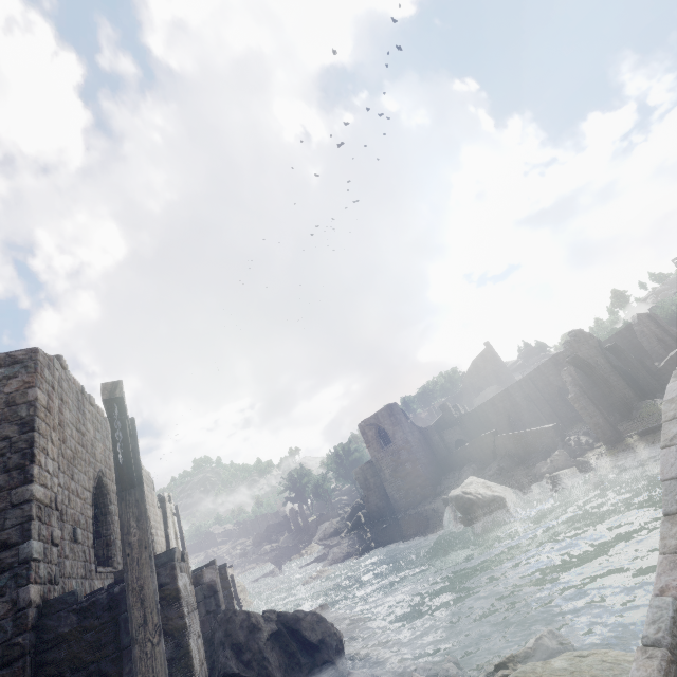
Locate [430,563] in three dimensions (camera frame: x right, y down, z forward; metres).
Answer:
(6.13, 15.06, 22.67)

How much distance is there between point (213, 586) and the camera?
44.9 ft

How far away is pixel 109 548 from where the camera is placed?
11.9m

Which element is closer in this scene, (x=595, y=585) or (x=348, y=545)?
(x=595, y=585)

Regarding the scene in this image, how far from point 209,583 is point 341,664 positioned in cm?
656

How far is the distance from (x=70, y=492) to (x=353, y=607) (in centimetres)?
1337

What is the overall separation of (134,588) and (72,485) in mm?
8159

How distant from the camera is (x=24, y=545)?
6.21 metres

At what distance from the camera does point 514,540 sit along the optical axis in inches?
778

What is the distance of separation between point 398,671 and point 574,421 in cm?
3419

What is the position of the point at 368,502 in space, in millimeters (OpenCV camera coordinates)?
(3958, 21594, 44438)

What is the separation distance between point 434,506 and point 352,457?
140 feet

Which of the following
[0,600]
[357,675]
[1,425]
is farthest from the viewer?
[357,675]

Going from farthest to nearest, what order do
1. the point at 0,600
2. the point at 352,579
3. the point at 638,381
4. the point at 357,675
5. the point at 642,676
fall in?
the point at 638,381
the point at 352,579
the point at 357,675
the point at 0,600
the point at 642,676

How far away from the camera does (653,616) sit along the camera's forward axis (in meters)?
4.21

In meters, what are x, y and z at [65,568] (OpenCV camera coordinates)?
(-6.59, 5.54, 8.16)

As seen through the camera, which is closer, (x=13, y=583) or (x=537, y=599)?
(x=13, y=583)

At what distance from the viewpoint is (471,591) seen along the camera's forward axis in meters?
15.1

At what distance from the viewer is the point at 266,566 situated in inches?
1767

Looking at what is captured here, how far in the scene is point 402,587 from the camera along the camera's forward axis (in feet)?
64.3

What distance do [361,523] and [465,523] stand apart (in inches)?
896

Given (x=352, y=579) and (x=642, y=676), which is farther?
(x=352, y=579)

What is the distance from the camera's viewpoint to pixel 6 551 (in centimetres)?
613
